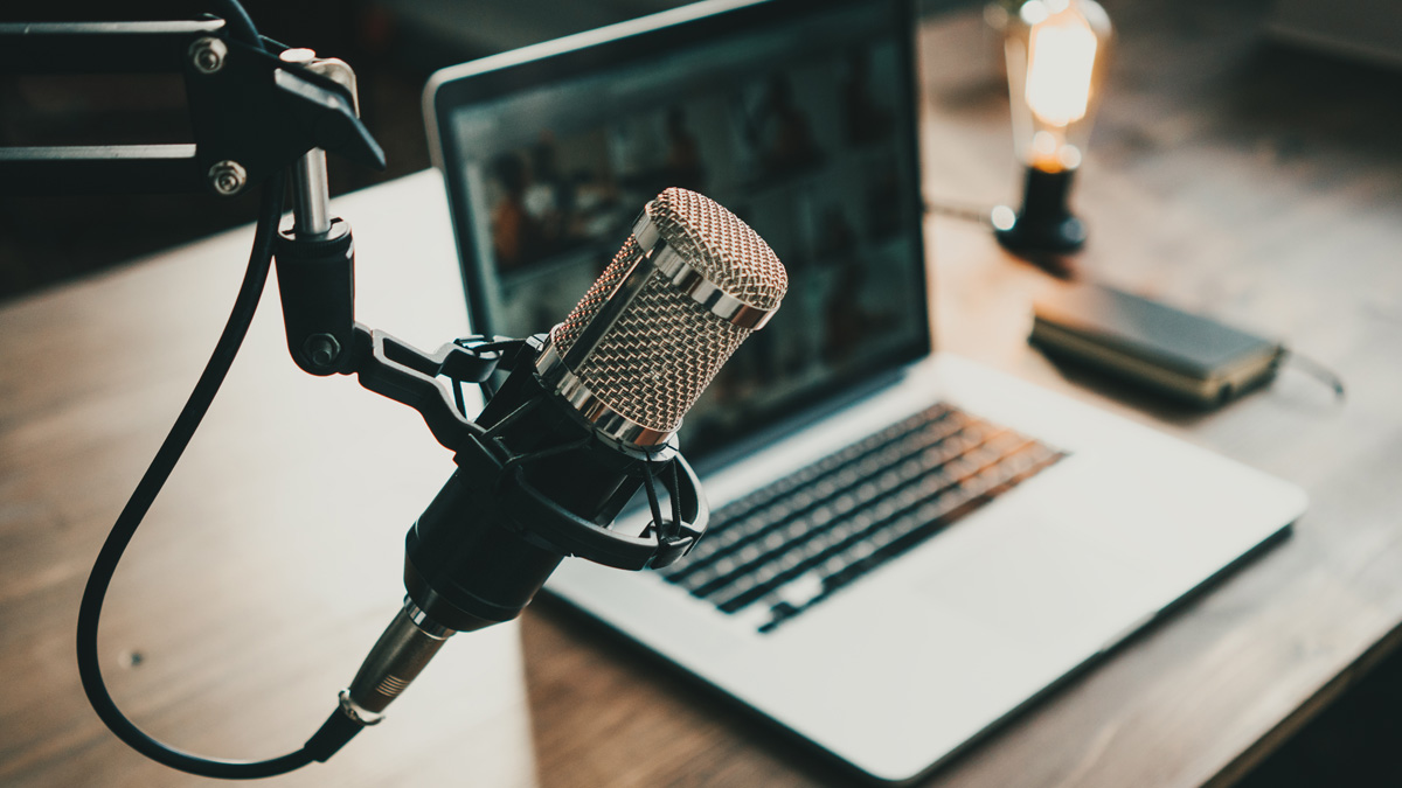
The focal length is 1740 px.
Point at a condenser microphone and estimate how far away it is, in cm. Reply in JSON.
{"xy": [581, 437], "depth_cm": 59.6}
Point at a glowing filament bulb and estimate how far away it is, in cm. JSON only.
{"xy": [1060, 69], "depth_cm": 129.9}
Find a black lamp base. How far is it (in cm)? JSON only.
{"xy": [1043, 217], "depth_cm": 129.2}
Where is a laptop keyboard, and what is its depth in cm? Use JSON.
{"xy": [853, 514], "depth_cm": 94.3}
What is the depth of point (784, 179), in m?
1.023
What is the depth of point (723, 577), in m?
0.891
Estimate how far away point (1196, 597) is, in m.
0.893
